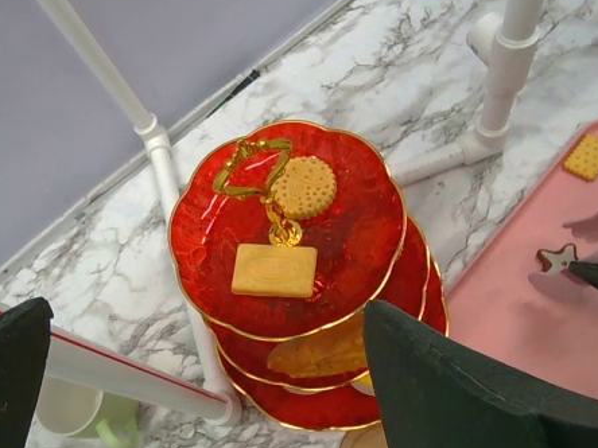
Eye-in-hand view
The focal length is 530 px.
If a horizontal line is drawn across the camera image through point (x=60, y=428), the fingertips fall above it.
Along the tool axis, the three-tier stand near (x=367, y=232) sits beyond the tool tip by 14.8 centimeters.
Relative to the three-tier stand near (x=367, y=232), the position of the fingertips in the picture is lower.
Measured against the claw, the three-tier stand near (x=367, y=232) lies right.
